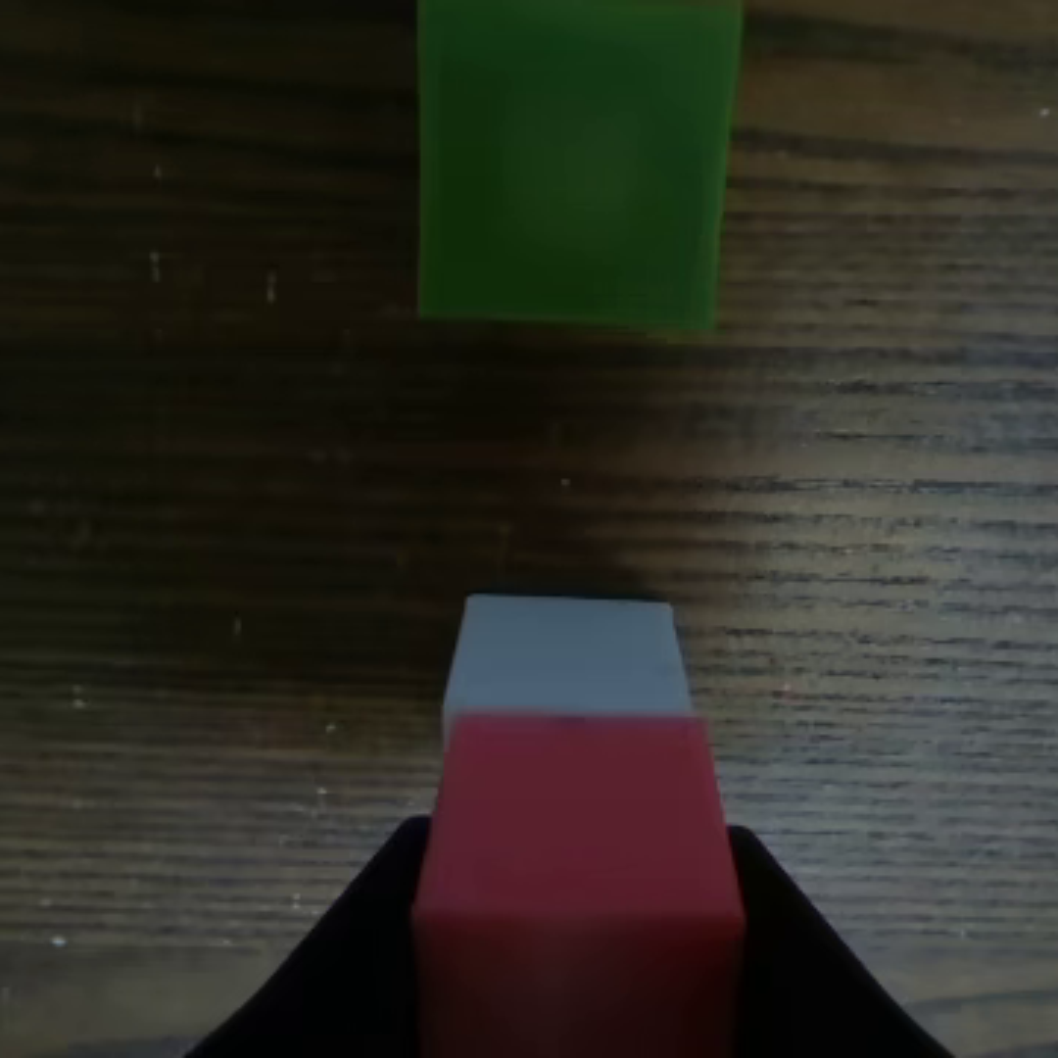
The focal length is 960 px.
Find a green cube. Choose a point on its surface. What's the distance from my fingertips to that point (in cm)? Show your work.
Where the fingertips would meet: at (566, 884), depth ~ 9.6 cm
Green cube: at (574, 86), depth ~ 7.6 cm
Ahead = object depth - fingertip depth = 7.6 - 9.6 = -2.0 cm
Right of the fingertips ~ 0.1 cm
Down from the fingertips ~ -7.1 cm
Total distance = sqrt(ahead**2 + right**2 + down**2) = sqrt((-2.0)**2 + 0.1**2 + (-7.1)**2) = 7.4 cm
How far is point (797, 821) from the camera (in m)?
0.132
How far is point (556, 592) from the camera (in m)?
0.120
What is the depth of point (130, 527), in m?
0.116
